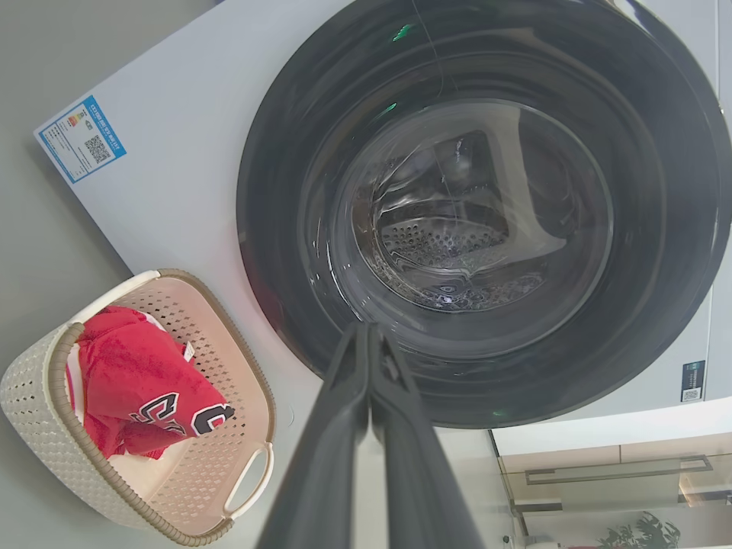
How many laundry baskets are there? There is one laundry basket.
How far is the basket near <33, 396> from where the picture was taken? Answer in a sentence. The basket near <33, 396> appears at a camera distance of 289 mm.
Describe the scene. A white front-loading washing machine with a large, dark round door fills much of the view. Beside it is a beige perforated basket with red clothing inside. A gripper points in from the bottom edge, and some furniture and a plant show in the lower right corner.
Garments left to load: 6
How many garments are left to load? There are 6 garments left to load.
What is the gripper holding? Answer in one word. Nothing
